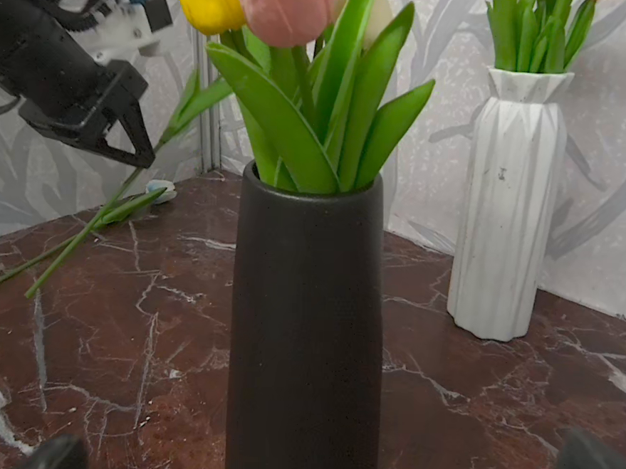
If a cursor that belongs on the white vase seen at column 521, row 131 sat on the black vase seen at column 303, row 413 instead, which way would it be off, left or right?
Left
A gripper starting at the camera moves straight at a fixed speed. Which of the white vase seen at column 521, row 131 or the black vase seen at column 303, row 413 takes more time to reach?
The white vase
If both were the same real size, which would look bigger in the photo: the white vase seen at column 521, row 131 or the black vase seen at column 303, row 413?
The black vase
With a horizontal ruler's zero at the left edge of the photo, which has the smaller reading, the black vase seen at column 303, row 413 or the white vase seen at column 521, row 131?
The black vase
If you scatter-plot the objects' pixel coordinates on matplotlib's default y-up axes without inverting them, which of the white vase seen at column 521, row 131 or the black vase seen at column 303, row 413 is plotted lower?
The white vase
